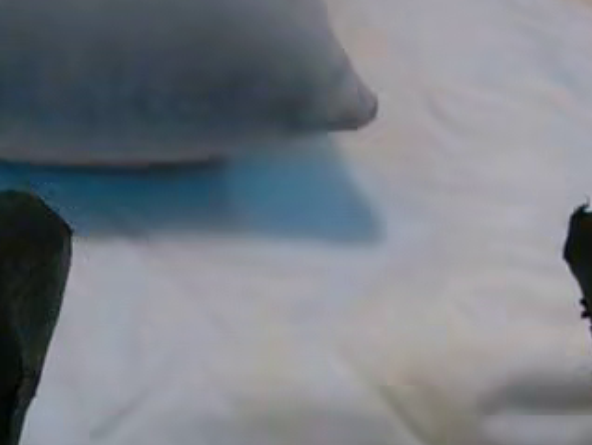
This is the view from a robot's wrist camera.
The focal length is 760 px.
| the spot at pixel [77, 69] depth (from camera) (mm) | 252 |
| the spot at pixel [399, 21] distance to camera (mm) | 443 |
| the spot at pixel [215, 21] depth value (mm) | 250 |
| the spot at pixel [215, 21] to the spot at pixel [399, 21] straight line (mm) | 219 |
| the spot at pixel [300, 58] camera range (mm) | 255 |
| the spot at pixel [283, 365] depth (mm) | 274 |
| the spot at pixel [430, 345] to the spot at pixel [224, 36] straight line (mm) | 131 |
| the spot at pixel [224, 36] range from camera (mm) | 250 |
